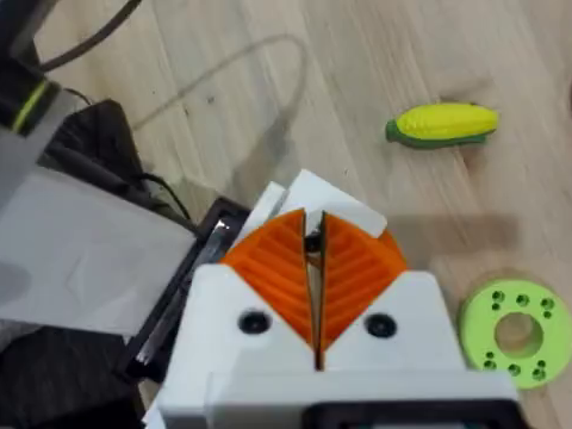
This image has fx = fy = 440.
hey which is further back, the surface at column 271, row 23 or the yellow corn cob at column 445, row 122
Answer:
the surface at column 271, row 23
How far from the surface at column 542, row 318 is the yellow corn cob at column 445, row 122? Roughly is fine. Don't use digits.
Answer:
one hundred seventy-seven millimetres
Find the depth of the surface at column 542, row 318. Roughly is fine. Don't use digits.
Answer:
three hundred forty-two millimetres
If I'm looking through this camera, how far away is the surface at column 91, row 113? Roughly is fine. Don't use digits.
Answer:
four hundred thirty-three millimetres
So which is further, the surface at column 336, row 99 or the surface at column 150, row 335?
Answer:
the surface at column 336, row 99
